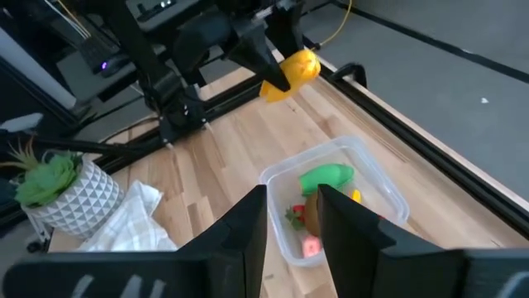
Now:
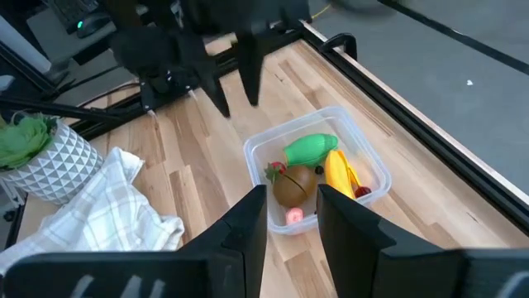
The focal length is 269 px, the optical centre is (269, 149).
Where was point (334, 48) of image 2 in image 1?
[343, 77]
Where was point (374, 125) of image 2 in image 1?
[388, 152]
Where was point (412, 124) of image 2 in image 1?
[427, 150]
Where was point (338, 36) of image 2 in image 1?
[347, 66]
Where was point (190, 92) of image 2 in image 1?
[206, 124]
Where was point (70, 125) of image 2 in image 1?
[94, 160]
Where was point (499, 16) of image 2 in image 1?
[508, 34]
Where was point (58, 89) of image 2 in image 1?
[81, 123]
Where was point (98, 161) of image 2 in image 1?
[120, 195]
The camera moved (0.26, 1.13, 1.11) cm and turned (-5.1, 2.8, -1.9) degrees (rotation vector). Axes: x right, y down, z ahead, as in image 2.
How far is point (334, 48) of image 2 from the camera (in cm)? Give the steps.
Same point in image 1: (343, 77)
Lens distortion: small
Without the rotation = (343, 77) rotated by (5.1, -2.8, 1.9) degrees = (334, 54)
Disparity in y = 54 - 48 = 6 px, too small to triangulate
Estimated depth ≈ 59.6 cm
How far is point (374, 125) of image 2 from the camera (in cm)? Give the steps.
Same point in image 1: (388, 152)
Lens distortion: small
Without the rotation = (388, 152) rotated by (5.1, -2.8, 1.9) degrees = (373, 132)
Disparity in y = 132 - 125 = 7 px, too small to triangulate
Estimated depth ≈ 46.6 cm
